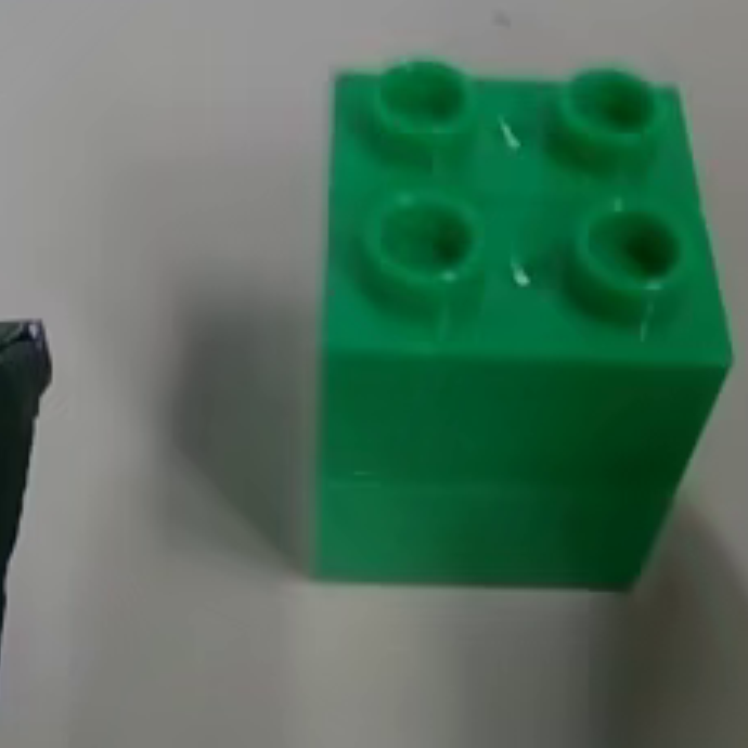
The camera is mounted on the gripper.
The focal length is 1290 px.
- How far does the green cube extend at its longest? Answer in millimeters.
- 48 millimetres
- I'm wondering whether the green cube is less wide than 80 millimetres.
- Yep
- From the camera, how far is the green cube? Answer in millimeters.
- 102 millimetres
